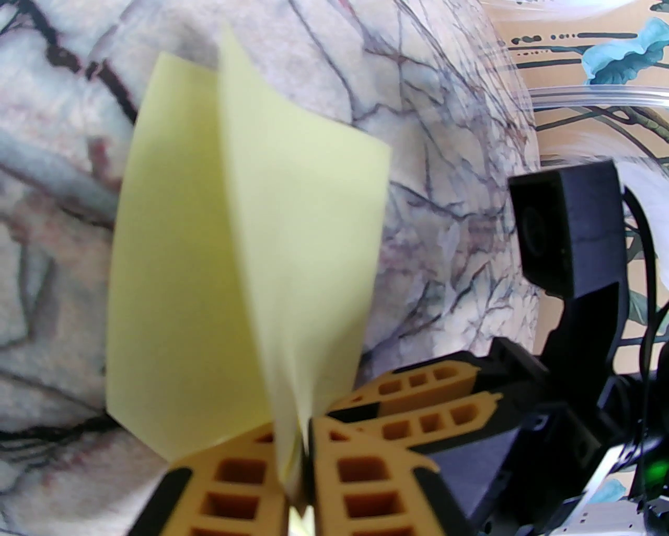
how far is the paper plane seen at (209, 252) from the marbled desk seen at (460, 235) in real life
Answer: 17.9 cm
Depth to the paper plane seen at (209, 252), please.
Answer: 9.0 cm
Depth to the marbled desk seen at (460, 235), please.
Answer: 21.4 cm
